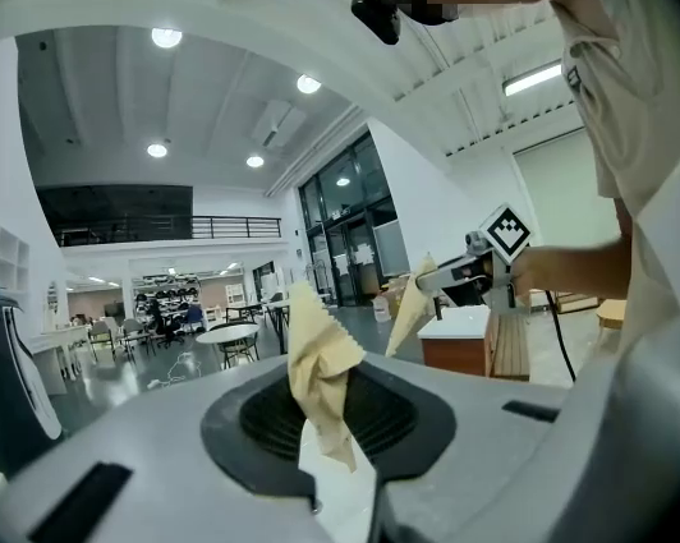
Operator: Could you estimate how far the surface at (x=265, y=120) is from the camera? (Unit: meters)
Robot: 4.09 meters
Operator: dist the surface at (x=156, y=286) to the surface at (x=178, y=180)? (Unit: meters)
Robot: 3.52 meters
Operator: For this image, determine the depth of the surface at (x=260, y=88). (Unit: meters)
Robot: 3.25 meters
Operator: Figure out the depth difference between the surface at (x=380, y=175) and the closer surface at (x=427, y=164)
(Unit: meters)
Robot: 1.32 meters
Operator: Tell me the distance between the camera and the surface at (x=178, y=180). (Unit: meters)
Robot: 4.61 meters
Operator: Along the viewing direction, how far away is the surface at (x=156, y=286)? (Unit: meters)
Robot: 4.09 meters
Operator: What's the camera depth reading for the surface at (x=189, y=134)? (Unit: meters)
Robot: 3.90 meters
